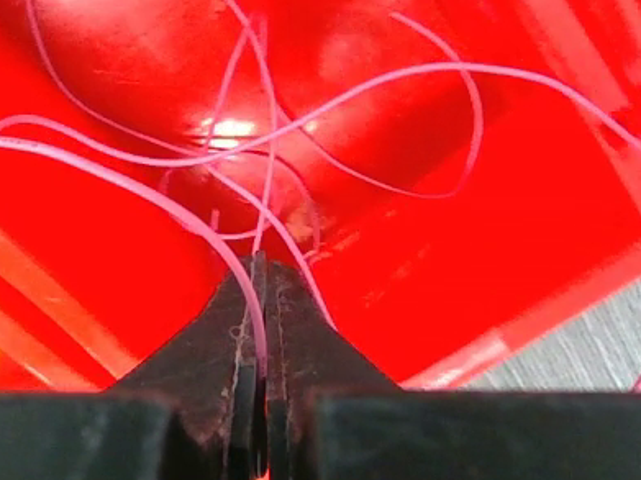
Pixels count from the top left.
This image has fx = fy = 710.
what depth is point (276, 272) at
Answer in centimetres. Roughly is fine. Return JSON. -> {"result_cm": 13}
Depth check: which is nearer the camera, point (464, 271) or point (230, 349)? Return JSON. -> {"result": "point (230, 349)"}
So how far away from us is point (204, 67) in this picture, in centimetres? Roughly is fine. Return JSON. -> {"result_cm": 20}
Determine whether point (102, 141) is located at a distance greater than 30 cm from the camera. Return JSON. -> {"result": false}
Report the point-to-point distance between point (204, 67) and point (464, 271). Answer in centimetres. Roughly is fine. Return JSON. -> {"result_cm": 9}
